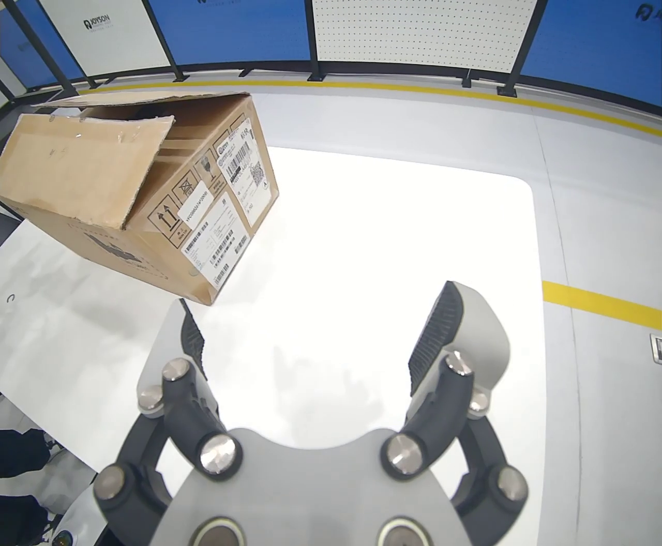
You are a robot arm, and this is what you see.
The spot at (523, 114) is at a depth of 5 ft.
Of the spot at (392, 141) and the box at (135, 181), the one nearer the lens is the box at (135, 181).
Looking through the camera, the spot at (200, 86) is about 7 ft away.
